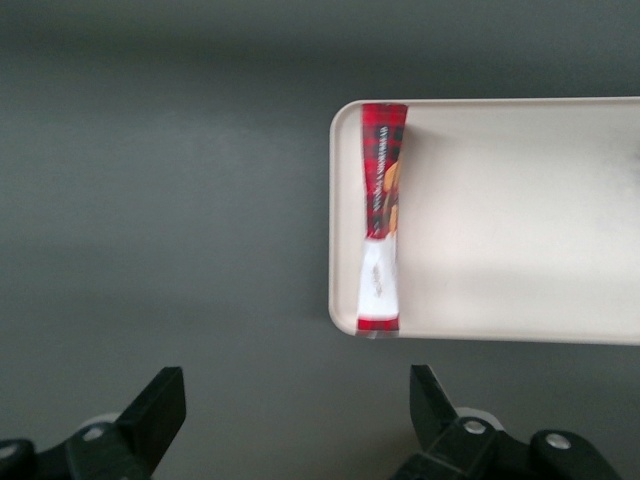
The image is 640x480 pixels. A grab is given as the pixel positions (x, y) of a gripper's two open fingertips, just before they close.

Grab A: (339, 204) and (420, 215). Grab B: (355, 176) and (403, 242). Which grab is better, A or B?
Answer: A

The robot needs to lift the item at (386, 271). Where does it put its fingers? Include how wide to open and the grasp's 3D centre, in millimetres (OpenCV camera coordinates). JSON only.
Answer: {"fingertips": [[353, 221], [406, 222]], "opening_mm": 50, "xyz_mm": [55, -23, 374]}

